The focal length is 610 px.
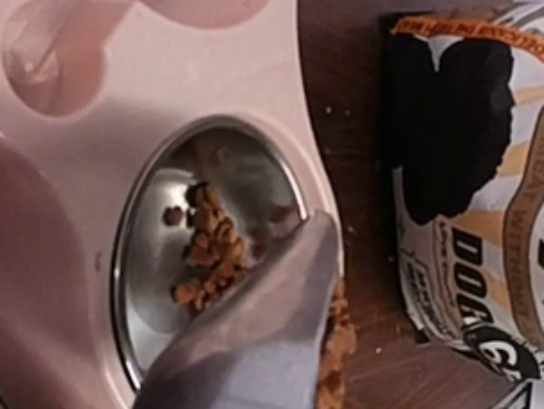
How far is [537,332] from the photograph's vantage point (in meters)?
0.271

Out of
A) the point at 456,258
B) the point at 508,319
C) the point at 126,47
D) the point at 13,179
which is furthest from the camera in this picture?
the point at 456,258

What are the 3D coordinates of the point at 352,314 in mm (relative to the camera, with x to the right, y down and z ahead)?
(51, 69, 375)

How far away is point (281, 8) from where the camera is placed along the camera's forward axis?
23.4 cm

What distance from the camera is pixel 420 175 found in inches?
13.60

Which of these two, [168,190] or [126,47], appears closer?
[126,47]

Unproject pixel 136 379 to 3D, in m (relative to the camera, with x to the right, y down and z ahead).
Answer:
(-0.040, 0.051, 0.171)

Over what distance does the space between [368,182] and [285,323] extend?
11.65 inches

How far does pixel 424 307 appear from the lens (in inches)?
15.03

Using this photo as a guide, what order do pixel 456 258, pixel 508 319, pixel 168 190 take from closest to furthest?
pixel 168 190, pixel 508 319, pixel 456 258

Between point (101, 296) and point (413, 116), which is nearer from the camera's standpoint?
point (101, 296)

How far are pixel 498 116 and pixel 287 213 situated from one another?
0.119m

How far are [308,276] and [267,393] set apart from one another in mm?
28

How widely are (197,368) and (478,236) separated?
22.1cm

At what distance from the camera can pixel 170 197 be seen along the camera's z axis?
0.698ft

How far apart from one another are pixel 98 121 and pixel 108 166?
13mm

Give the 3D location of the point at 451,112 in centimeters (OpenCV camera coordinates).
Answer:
(9.7, -5.1, 31.8)

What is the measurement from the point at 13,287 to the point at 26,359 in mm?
23

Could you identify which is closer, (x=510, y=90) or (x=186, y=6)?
(x=186, y=6)

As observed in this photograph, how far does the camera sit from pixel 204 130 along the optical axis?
204 mm

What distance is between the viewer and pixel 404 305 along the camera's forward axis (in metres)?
0.436

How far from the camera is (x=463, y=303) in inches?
12.40

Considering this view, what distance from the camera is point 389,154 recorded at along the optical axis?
392mm
